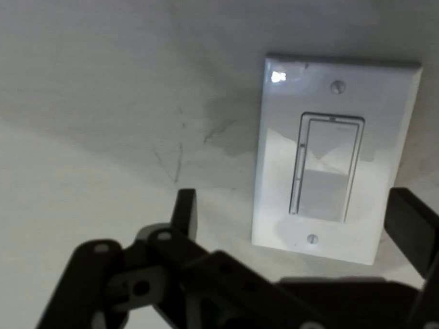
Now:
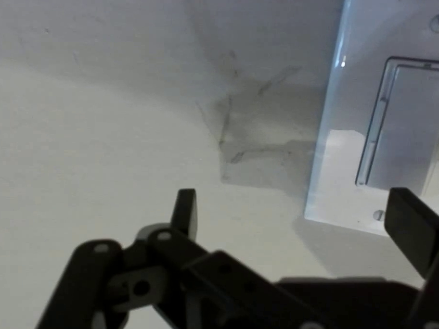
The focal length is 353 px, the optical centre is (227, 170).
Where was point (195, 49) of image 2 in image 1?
[149, 106]
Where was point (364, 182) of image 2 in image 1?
[295, 212]
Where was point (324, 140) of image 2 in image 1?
[261, 177]
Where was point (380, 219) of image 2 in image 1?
[312, 242]
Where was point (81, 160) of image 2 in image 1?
[55, 200]
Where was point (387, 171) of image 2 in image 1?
[312, 203]
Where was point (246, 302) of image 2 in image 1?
on the gripper
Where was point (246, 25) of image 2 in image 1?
[189, 86]
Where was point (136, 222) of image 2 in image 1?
hidden
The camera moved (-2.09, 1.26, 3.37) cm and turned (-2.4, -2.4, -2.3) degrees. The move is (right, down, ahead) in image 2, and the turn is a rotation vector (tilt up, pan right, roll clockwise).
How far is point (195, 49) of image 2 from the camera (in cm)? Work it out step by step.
In image 1: (149, 106)
Lens distortion: small
Corrected for the turn = (149, 106) rotated by (2.4, 2.4, 2.3) degrees = (167, 88)
Shift in y = 88 − 49 = 39 px
Pixels from centre = 88 − 170 = -82 px
Depth = (focal length × move down − pixels from centre × move ahead) / shift = (353 × 1.26 − (-82) × 3.37) / 39 = (444.78 − (-276.34)) / 39 = 721.12 / 39 = 18.5 cm
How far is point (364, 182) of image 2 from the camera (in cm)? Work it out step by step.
In image 1: (295, 212)
Lens distortion: small
Corrected for the turn = (295, 212) rotated by (2.4, 2.4, 2.3) degrees = (309, 200)
Shift in x = 309 − 364 = -55 px
Pixels from centre = 309 − 227 = 82 px
Depth = (focal length × move right − pixels from centre × move ahead) / shift = (353 × (-2.09) − 82 × 3.37) / (-55) = (-737.77 − 276.34) / (-55) = -1014.11 / (-55) = 18.4 cm
